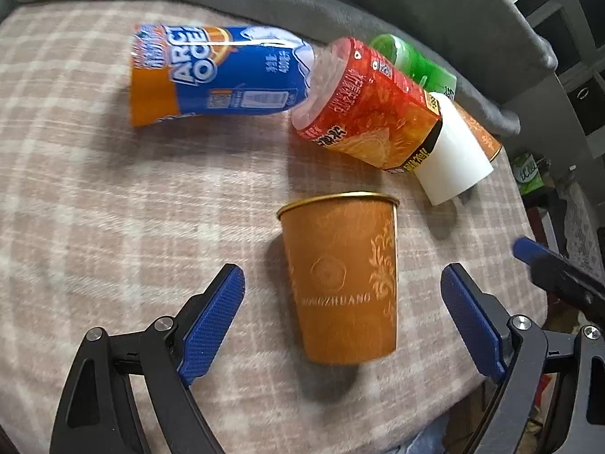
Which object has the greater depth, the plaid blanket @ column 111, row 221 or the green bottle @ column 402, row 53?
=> The green bottle lies farther out.
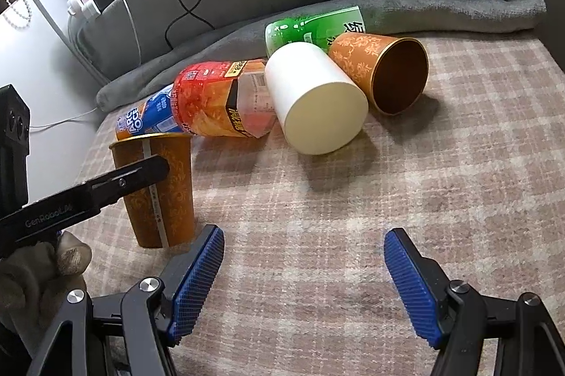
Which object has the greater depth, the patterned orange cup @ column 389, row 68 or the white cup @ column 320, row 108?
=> The patterned orange cup lies farther out.
